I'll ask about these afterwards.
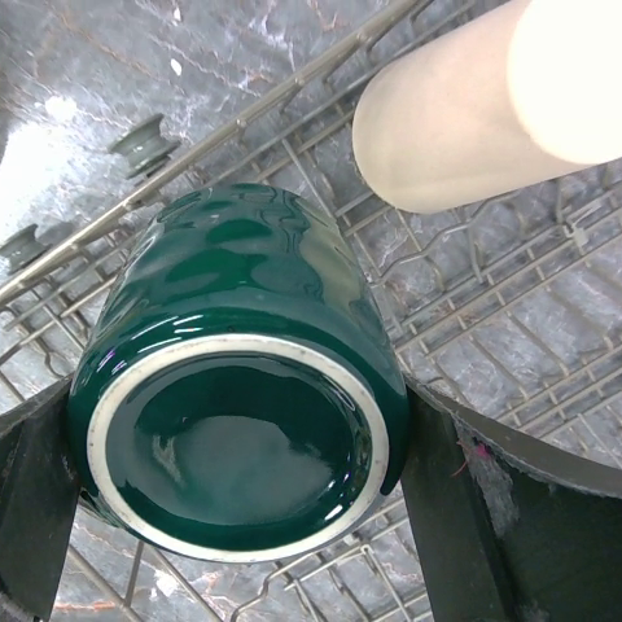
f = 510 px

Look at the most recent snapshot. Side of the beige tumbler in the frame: right.
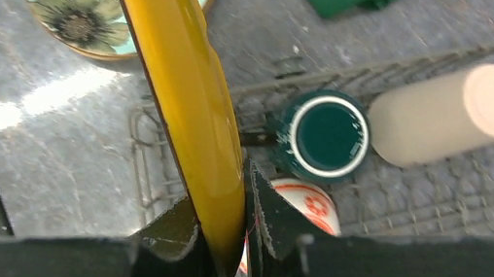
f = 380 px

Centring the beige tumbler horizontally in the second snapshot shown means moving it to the left.
